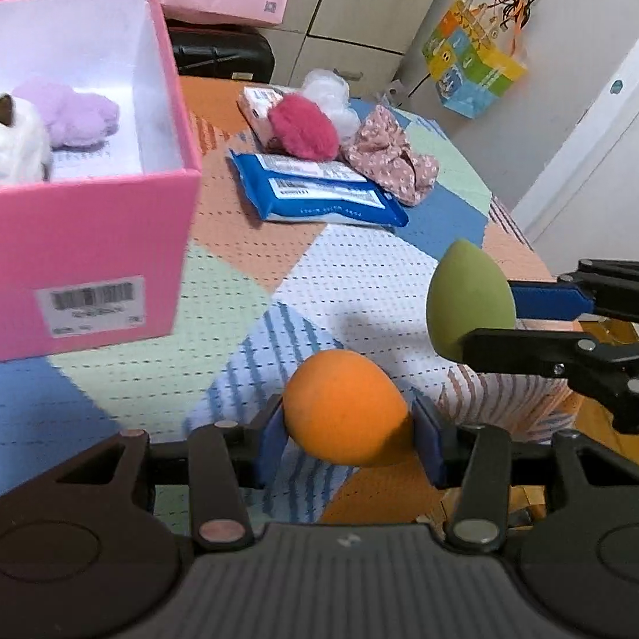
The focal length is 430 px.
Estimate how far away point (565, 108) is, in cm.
76.2
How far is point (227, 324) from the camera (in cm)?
24.1
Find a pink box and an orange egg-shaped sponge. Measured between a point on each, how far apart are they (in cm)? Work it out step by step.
Pink box: pixel (72, 261), depth ≈ 14.3 cm
Orange egg-shaped sponge: pixel (346, 413), depth ≈ 13.7 cm
Offset across the image ≈ 11.8 cm
Depth offset = 14.3 − 13.7 = 0.6 cm
Straight-line distance = √(offset across the image² + depth offset²) = √(11.8² + 0.6²) = 11.8 cm
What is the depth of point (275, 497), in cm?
19.0
